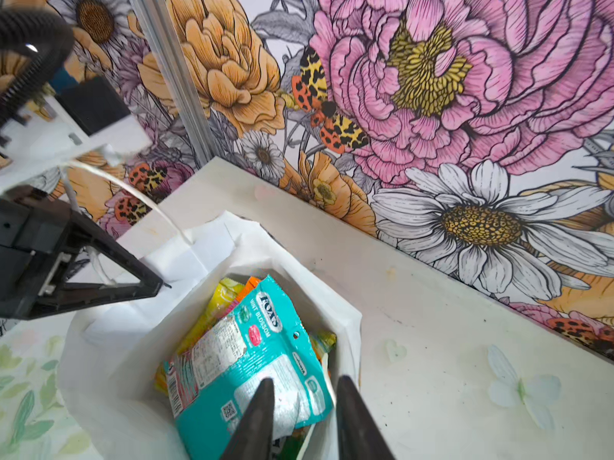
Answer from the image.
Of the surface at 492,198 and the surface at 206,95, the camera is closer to the surface at 492,198.
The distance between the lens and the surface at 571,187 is 295 mm.
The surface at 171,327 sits 261 mm from the camera.
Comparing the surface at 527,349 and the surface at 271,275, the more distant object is the surface at 527,349.
